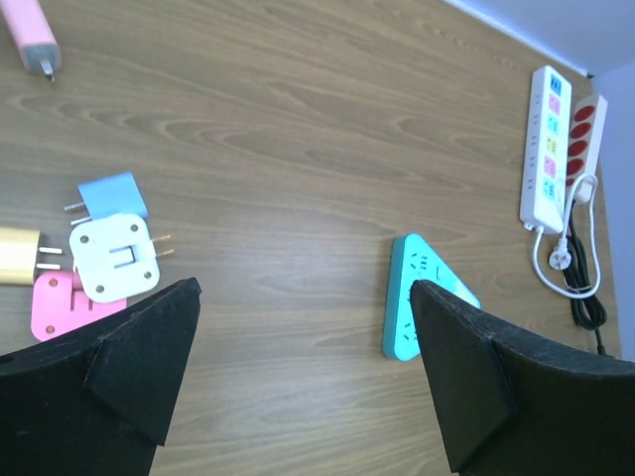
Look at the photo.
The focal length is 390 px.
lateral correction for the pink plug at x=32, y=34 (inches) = left by 8
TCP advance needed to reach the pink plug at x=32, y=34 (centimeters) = 22
